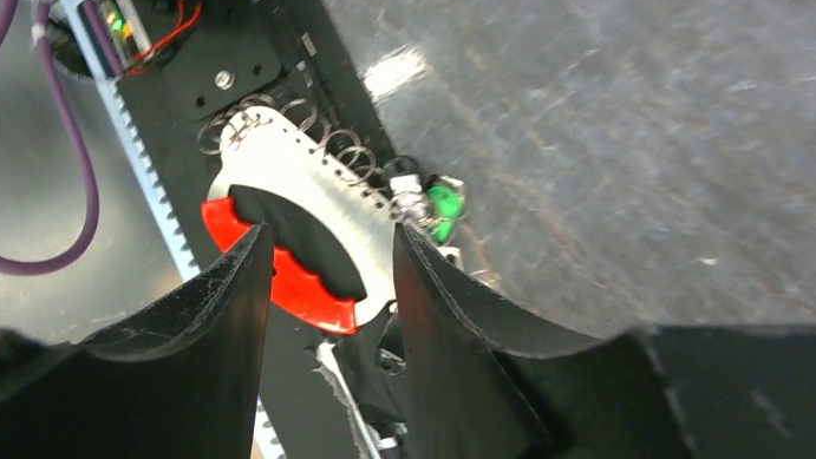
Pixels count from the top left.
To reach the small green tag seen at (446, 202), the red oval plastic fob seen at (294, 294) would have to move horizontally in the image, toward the right.
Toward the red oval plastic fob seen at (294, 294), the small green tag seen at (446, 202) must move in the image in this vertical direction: down.
